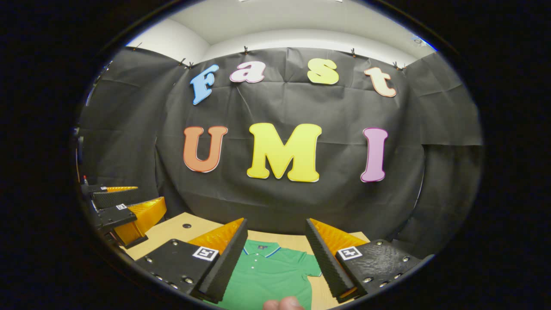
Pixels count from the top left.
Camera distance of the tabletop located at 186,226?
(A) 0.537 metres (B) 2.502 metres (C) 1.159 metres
A
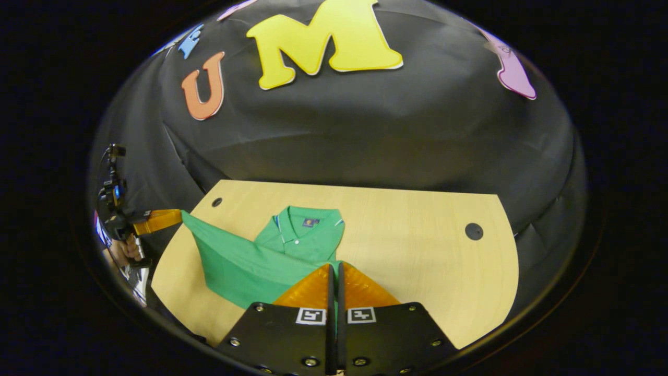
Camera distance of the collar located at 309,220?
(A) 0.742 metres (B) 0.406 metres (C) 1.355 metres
B
